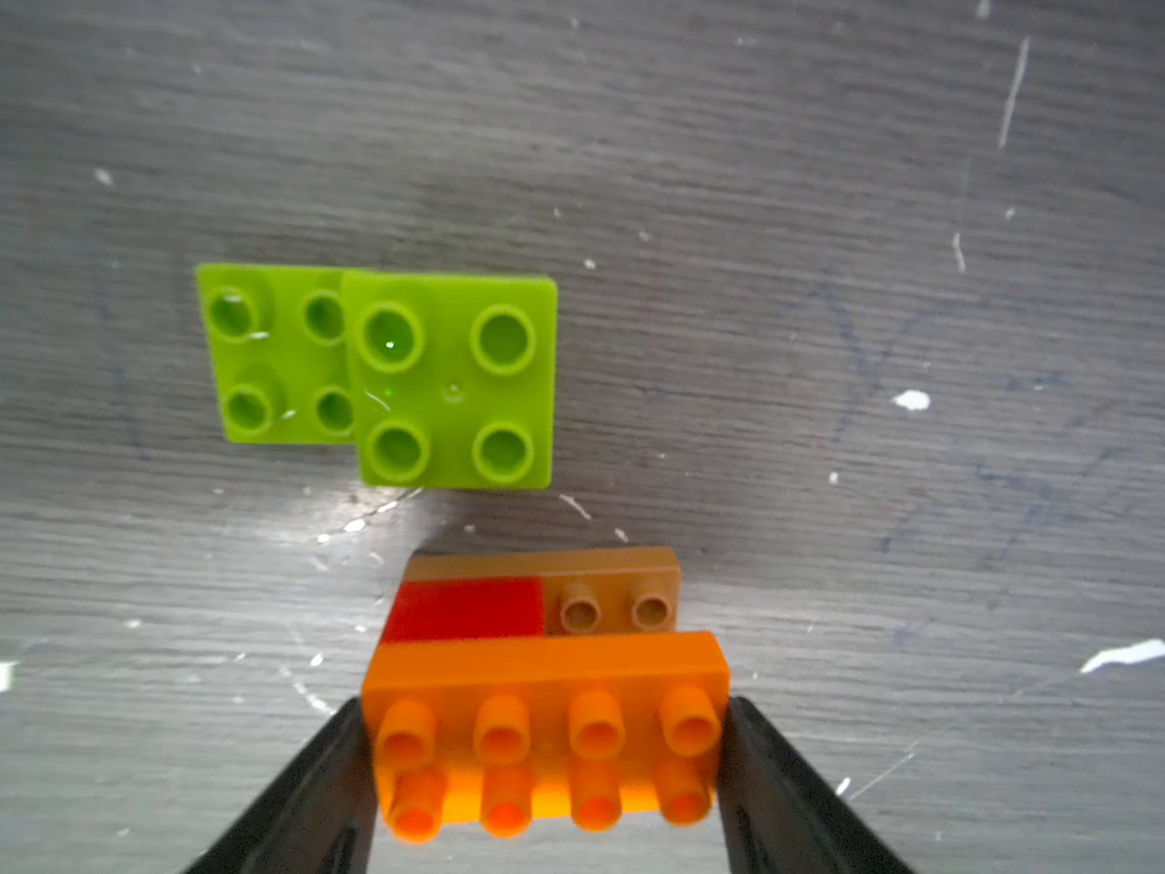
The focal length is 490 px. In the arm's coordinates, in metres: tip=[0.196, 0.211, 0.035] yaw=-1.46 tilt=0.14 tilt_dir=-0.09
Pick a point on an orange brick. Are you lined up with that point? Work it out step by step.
Orange brick: pixel (541, 726)
Going straight down, the gripper lands at: (567, 718)
Offset right in the picture: about -0.005 m
Offset up in the picture: about 0.011 m
Picture right, in the arm's axes = (cos(yaw), sin(yaw)) = (cos(-1.46), sin(-1.46)) = (0.111, -0.994)
Picture up, in the arm's axes = (-sin(yaw), cos(yaw)) = (0.994, 0.111)
Move = offset right * picture right + offset up * picture up = -0.005 * (0.111, -0.994) + 0.011 * (0.994, 0.111) = (0.010, 0.006) m
Goal = tip + move = (0.196, 0.211) + (0.010, 0.006) = (0.206, 0.217) m
Distance to move = sqrt(0.010^2 + 0.006^2) = 0.012 m
Lined up (within 0.02 m)? 0.012 < 0.02, so yes
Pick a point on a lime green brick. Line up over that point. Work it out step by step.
Lime green brick: pixel (448, 341)
Going straight down, the gripper lands at: (567, 718)
Offset right in the picture: about -0.018 m
Offset up in the picture: about 0.068 m
Picture right, in the arm's axes = (cos(yaw), sin(yaw)) = (cos(-1.46), sin(-1.46)) = (0.111, -0.994)
Picture up, in the arm's axes = (-sin(yaw), cos(yaw)) = (0.994, 0.111)
Move = offset right * picture right + offset up * picture up = -0.018 * (0.111, -0.994) + 0.068 * (0.994, 0.111) = (0.066, 0.025) m
Goal = tip + move = (0.196, 0.211) + (0.066, 0.025) = (0.262, 0.236) m
Distance to move = sqrt(0.066^2 + 0.025^2) = 0.071 m
Lined up already (within 0.02 m)? 0.071 >= 0.02, so no
